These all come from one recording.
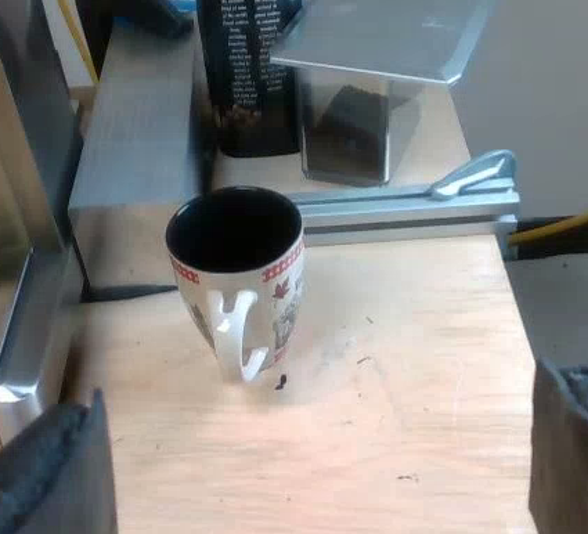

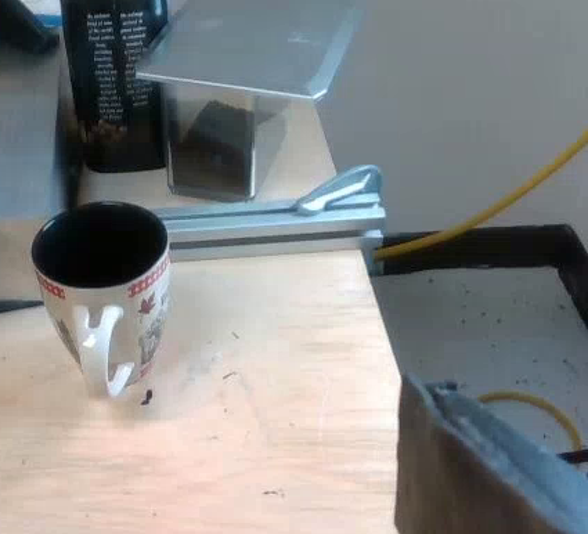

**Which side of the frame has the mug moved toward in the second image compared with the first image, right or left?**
left

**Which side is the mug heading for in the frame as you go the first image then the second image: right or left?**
left

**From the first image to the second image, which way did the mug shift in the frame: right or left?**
left

